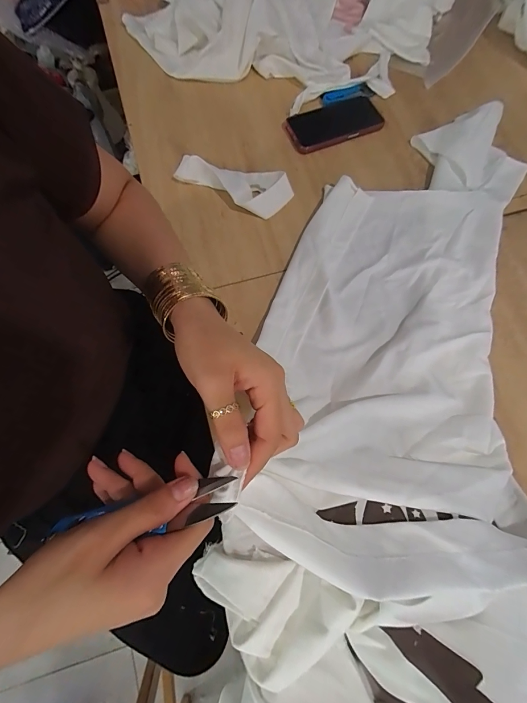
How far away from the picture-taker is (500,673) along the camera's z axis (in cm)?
27.4

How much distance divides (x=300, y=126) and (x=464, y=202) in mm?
300

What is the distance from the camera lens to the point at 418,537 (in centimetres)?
29.6

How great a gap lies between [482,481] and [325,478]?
0.624ft

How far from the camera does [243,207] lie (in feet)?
1.687

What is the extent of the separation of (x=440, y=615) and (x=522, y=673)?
2.78 inches

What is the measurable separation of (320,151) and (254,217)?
0.178 metres

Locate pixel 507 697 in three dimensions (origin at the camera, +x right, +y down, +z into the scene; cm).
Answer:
(20.0, 28.4, 26.4)

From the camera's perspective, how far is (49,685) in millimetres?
939

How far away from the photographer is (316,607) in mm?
319

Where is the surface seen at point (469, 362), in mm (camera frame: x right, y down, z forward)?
(271, 15, 425)

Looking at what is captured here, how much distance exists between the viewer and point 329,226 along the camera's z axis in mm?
504

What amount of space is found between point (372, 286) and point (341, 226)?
10.9cm

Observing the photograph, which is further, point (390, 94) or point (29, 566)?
point (390, 94)

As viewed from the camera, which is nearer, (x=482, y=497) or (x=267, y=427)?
(x=267, y=427)

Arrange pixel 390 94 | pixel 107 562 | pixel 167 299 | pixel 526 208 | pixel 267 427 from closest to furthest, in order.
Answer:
pixel 107 562
pixel 267 427
pixel 167 299
pixel 526 208
pixel 390 94

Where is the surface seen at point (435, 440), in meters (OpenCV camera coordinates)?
(0.201, 0.105, 0.378)

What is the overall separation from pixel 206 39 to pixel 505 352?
0.725m

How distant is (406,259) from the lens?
48.9 cm

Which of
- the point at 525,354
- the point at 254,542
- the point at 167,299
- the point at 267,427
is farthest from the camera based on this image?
the point at 525,354

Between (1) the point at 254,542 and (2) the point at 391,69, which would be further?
(2) the point at 391,69

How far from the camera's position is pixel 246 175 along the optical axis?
0.530m

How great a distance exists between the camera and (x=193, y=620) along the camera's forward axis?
48.3 centimetres
